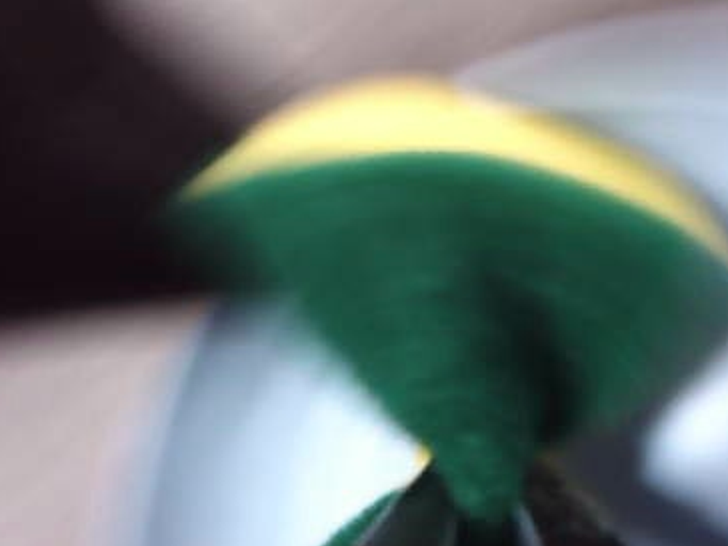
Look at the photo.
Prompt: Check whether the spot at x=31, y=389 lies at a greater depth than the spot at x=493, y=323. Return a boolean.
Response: true

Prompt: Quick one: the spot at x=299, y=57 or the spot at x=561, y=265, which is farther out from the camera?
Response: the spot at x=299, y=57

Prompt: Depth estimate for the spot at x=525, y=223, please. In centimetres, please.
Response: 17.6 centimetres

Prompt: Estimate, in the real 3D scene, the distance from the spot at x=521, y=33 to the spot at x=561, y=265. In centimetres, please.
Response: 15.0 centimetres

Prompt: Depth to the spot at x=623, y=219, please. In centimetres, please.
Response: 18.0 centimetres

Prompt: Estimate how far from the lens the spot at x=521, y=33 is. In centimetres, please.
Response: 30.3 centimetres

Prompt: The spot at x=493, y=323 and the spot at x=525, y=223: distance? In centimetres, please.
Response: 2.6 centimetres

